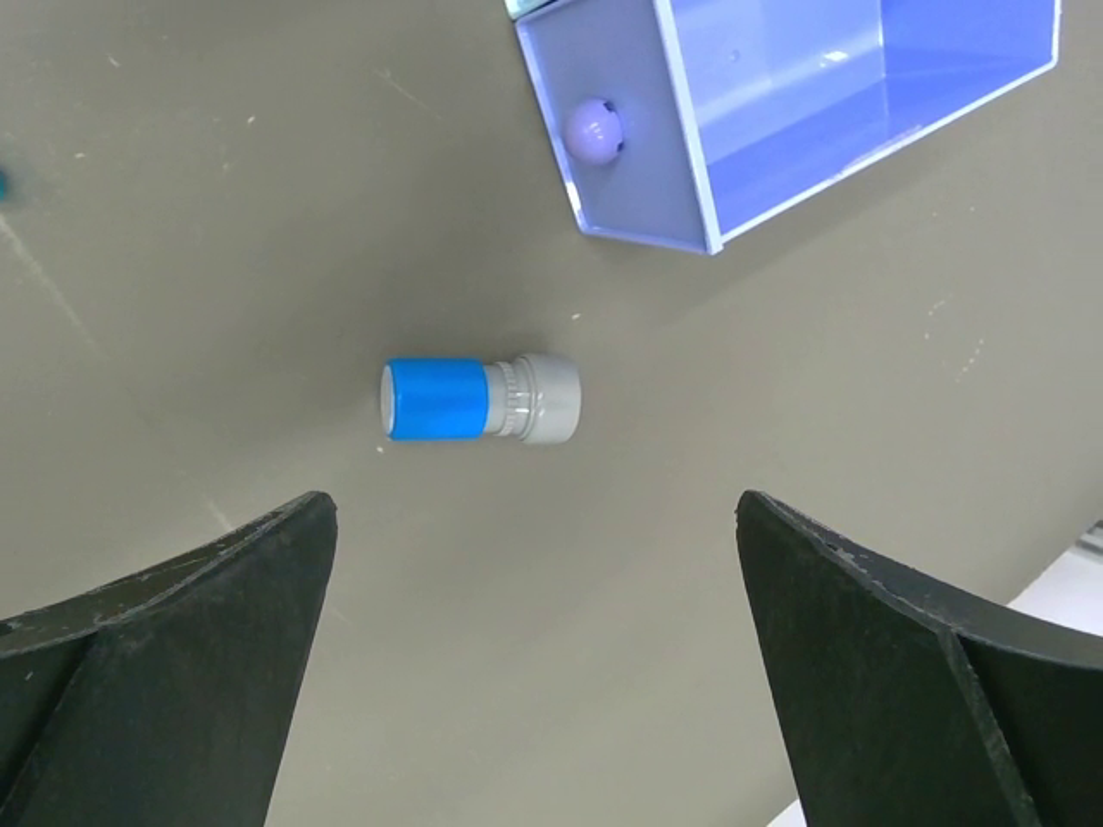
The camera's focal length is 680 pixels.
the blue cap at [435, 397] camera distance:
8.5 inches
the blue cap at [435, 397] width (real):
1.4 inches
